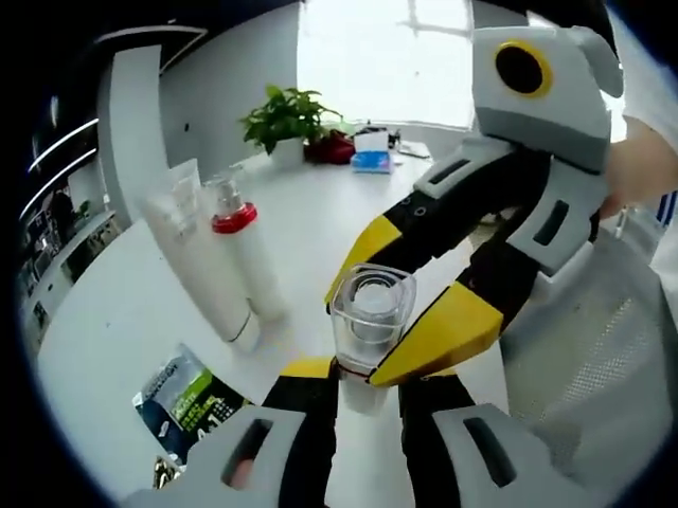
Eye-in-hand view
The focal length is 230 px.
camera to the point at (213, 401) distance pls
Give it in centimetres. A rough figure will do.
15 centimetres
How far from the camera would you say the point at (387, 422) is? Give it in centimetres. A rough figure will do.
15 centimetres
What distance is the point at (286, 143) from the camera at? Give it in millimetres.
724 millimetres
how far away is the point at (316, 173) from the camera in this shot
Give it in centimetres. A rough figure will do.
74 centimetres
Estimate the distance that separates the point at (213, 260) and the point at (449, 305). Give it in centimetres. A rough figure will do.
17 centimetres
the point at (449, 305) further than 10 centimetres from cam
no
